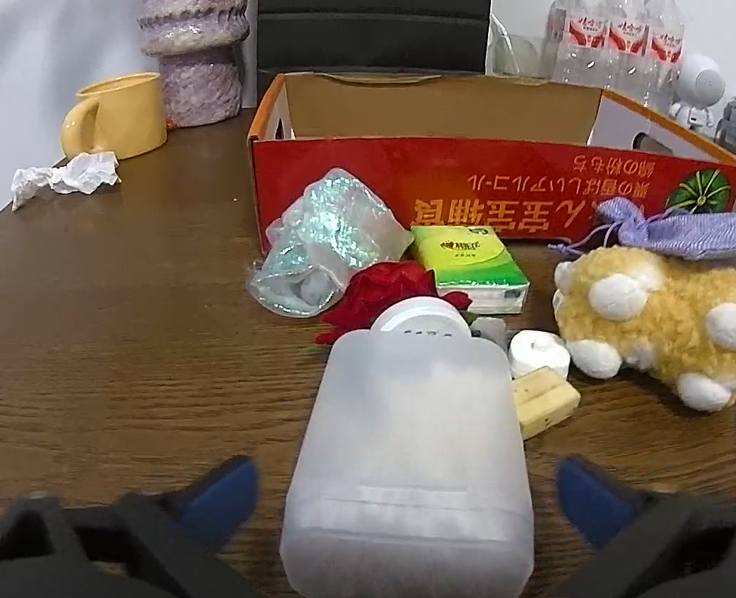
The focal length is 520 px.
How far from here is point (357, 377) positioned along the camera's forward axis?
16.2 cm

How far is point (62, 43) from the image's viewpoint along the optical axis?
59.8cm

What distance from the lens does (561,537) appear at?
0.15 meters

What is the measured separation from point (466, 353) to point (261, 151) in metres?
0.16

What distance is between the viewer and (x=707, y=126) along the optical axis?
0.64m

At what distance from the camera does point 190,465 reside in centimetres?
18.1

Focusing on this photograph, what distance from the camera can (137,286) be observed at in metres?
0.28

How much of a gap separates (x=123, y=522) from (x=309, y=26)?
55.5cm

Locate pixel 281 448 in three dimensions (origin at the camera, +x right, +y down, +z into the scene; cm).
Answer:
(-3.3, 5.5, 18.9)

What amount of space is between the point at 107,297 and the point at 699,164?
37.8 cm

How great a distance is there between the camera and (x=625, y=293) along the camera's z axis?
19.2 centimetres

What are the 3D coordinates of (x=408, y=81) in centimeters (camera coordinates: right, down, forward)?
(3.5, -20.7, 46.5)

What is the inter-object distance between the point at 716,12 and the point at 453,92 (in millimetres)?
521

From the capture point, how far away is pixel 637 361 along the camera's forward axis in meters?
0.20

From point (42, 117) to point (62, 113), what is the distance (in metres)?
0.04

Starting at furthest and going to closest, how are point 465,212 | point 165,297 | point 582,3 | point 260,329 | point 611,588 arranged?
point 582,3, point 465,212, point 165,297, point 260,329, point 611,588

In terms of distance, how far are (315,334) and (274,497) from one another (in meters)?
0.09

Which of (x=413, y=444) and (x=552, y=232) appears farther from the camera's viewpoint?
(x=552, y=232)

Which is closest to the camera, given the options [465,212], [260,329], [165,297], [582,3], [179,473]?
[179,473]

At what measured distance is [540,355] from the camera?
0.707 feet

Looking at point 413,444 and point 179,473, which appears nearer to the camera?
point 413,444

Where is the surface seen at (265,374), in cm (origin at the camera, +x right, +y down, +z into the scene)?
(-4.5, 3.2, 22.3)

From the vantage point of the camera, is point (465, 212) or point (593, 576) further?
point (465, 212)
